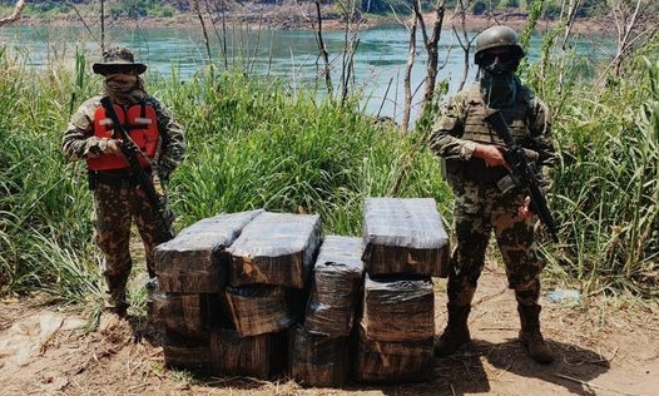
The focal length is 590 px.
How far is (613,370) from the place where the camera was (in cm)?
330

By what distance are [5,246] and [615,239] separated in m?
4.28

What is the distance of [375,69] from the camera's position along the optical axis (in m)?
6.65

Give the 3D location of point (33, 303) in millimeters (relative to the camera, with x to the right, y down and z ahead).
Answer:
(-1944, 694, 3859)

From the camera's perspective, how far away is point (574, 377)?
317cm

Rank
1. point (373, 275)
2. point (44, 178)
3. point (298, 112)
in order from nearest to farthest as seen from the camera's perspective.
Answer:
point (373, 275), point (44, 178), point (298, 112)

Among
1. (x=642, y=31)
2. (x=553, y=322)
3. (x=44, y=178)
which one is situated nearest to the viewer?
(x=553, y=322)

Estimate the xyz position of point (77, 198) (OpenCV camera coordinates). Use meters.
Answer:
(-1.93, 0.00, 4.48)

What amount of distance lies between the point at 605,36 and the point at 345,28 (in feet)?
15.7

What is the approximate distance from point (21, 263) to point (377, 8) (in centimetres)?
708

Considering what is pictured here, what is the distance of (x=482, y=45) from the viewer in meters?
2.94

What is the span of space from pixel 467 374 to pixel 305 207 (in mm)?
2381

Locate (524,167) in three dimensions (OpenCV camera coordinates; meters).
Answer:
(0.94, -0.15, 2.85)

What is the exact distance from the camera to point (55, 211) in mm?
4404

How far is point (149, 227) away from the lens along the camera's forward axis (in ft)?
11.3

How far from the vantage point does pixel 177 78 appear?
6259mm

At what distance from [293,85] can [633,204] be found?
3526 millimetres

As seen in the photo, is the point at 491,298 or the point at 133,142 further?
the point at 491,298

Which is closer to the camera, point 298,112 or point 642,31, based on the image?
point 298,112

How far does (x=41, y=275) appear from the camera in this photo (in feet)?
13.5

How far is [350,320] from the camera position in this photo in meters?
2.87

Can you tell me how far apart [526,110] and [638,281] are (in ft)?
6.38

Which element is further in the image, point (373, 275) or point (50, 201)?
point (50, 201)
